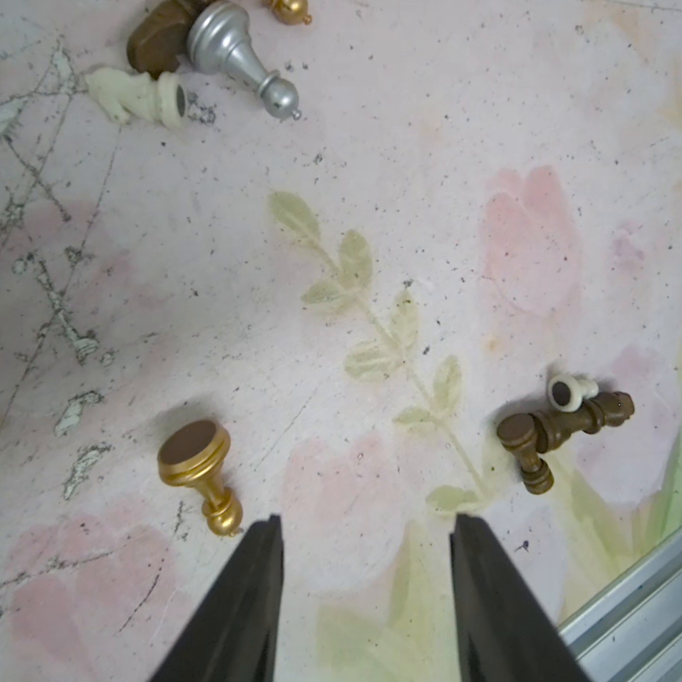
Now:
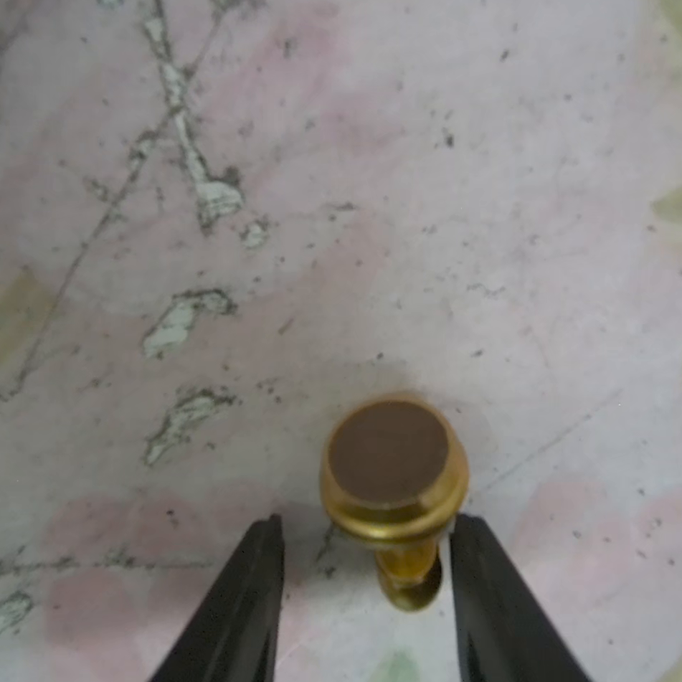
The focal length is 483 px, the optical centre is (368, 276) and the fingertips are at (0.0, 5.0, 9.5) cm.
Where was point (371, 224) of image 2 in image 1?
[166, 339]
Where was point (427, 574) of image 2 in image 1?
[231, 510]
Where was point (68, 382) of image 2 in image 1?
[14, 462]
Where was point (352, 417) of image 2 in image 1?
[172, 436]
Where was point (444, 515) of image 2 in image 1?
[219, 463]
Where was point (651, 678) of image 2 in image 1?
[394, 552]
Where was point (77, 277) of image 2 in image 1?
[14, 403]
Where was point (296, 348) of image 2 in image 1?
[139, 410]
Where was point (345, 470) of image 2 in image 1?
[166, 458]
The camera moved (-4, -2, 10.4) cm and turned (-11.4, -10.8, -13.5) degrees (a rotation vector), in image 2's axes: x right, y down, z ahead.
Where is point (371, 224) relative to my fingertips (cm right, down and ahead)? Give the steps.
In image 1: (166, 339)
Lens distortion: small
With the camera's turn undone = (166, 339) rotated by (11.4, 10.8, 13.5) degrees = (268, 206)
Disparity in x = 268 - 371 = -103 px
Pixels from centre = 268 - 368 = -100 px
Depth = (focal length · move right - pixels from centre · move ahead) / disparity = (483 · (-4) - (-100) · 10.4) / (-103) = (-1932 - (-1040)) / (-103) = -892 / (-103) = 8.7 cm
Right of the camera = (x - centre x) · depth / focal length = (371 - 368) · 8.7 / 483 = 0.1 cm
Down from the camera = (y - centre y) · depth / focal length = (224 - 276) · 8.7 / 483 = -0.9 cm
Offset = (right, down, depth) - fingertips = (0.1, -0.9, 8.7) - (0.0, 5.0, 9.5) = (0.1, -5.9, -0.8) cm
Between the fingers? no
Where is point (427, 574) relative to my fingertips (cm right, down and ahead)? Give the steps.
In image 1: (231, 510)
Lens distortion: small
With the camera's turn undone = (231, 510) rotated by (11.4, 10.8, 13.5) degrees = (296, 371)
Disparity in y = 371 - 574 = -203 px
Pixels from centre = 371 - 276 = 95 px
Depth = (focal length · move down - pixels from centre · move ahead) / disparity = (483 · (-2) - 95 · 10.4) / (-203) = (-966 - 988) / (-203) = -1954 / (-203) = 9.6 cm
Right of the camera ≈ 1.2 cm
Down from the camera ≈ 5.6 cm
Offset = (right, down, depth) - fingertips = (1.2, 5.6, 9.6) - (0.0, 5.0, 9.5) = (1.2, 0.6, 0.1) cm
Between the fingers? yes
